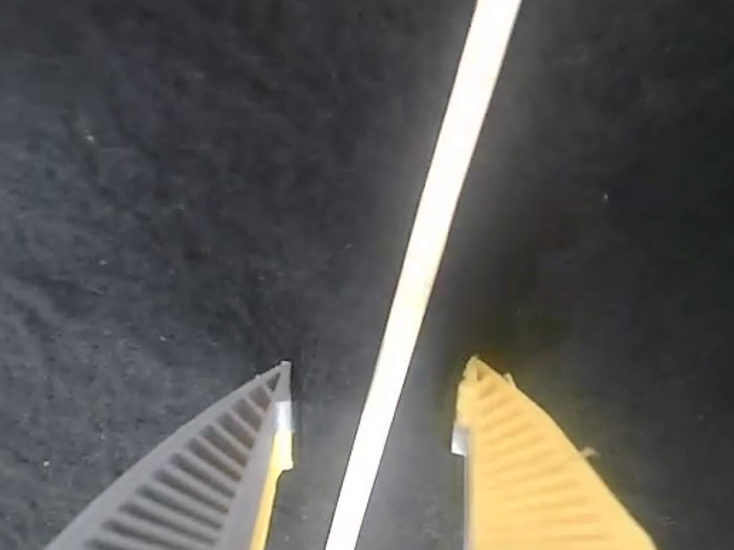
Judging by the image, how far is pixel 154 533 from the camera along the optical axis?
0.08 m

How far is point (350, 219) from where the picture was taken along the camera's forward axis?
4.61 inches

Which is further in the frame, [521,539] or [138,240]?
[138,240]

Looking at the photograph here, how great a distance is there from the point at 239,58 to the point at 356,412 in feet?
0.23

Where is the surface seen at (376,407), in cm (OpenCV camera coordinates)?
(0.2, 2.7, 13.0)

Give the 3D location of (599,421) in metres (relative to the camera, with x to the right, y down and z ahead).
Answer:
(0.046, 0.029, 0.128)

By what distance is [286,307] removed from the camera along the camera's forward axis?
123 millimetres

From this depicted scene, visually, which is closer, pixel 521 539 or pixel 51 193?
pixel 521 539

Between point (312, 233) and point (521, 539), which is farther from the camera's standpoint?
point (312, 233)

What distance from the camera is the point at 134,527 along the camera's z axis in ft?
0.27

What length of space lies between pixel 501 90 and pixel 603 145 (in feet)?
0.07

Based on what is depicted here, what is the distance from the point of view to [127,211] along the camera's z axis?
0.12m

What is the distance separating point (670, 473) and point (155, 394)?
0.346 ft

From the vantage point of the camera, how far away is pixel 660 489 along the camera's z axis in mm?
132

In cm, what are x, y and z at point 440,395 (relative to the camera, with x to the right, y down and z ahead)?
(1.5, 2.4, 12.8)

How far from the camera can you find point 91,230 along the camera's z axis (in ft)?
0.40

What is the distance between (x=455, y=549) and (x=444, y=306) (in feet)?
0.19

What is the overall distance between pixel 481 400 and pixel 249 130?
0.06 m

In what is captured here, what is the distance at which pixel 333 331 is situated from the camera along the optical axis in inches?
4.90

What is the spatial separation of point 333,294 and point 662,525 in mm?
85

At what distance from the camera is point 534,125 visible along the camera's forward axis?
0.360 feet
